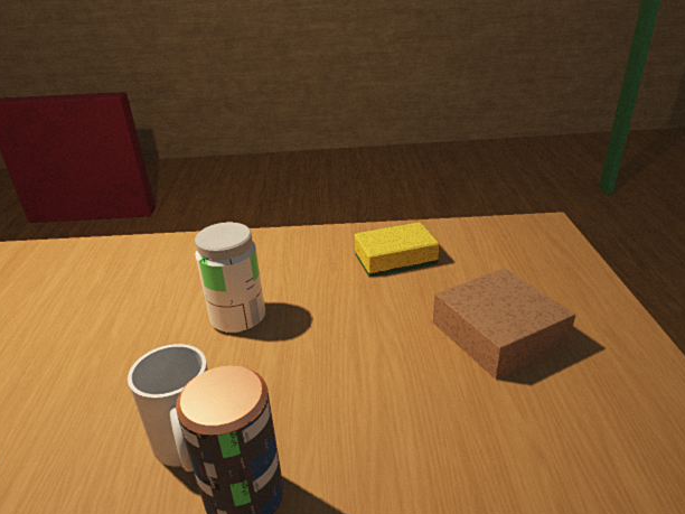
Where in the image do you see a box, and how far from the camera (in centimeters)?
(503, 321), 56.6 centimeters

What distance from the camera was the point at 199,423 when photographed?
1.198 feet

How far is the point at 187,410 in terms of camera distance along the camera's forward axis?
376mm

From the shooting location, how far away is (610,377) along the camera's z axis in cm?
55.0

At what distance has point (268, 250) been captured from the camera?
80.1 cm

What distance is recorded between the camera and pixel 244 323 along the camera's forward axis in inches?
24.73

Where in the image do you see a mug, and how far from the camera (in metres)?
(160, 409), 0.443 metres

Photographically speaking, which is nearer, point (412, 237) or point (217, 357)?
point (217, 357)

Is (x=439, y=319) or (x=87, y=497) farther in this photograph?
(x=439, y=319)

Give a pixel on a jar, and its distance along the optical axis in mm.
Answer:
(230, 277), 592 mm

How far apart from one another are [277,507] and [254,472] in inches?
2.46

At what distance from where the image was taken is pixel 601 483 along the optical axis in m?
0.447

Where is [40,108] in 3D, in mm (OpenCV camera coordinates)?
(-1293, -638, 2327)

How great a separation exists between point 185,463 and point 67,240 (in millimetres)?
559

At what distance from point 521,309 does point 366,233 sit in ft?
0.839

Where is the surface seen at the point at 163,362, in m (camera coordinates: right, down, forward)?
(-0.164, 0.097, 0.494)

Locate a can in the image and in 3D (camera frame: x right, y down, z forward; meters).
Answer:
[232,446], at (-0.076, 0.131, 0.371)

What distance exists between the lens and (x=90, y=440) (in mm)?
511

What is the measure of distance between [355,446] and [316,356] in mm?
130

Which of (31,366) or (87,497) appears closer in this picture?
(87,497)

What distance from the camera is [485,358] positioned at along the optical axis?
561 mm
